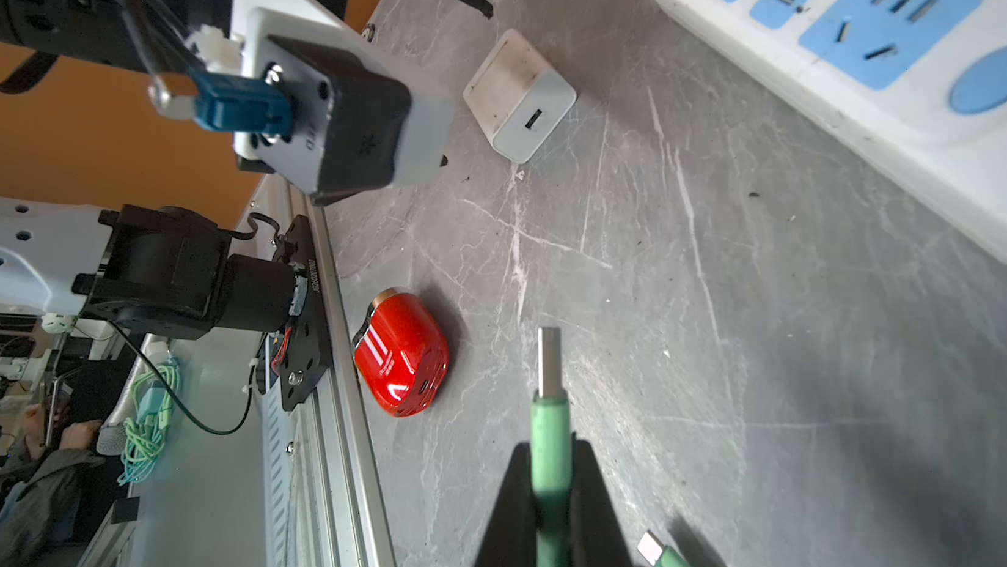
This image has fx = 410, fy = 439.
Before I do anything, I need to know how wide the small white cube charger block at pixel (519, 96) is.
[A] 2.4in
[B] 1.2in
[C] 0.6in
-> [A] 2.4in
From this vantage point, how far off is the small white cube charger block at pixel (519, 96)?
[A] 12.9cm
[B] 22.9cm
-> [B] 22.9cm
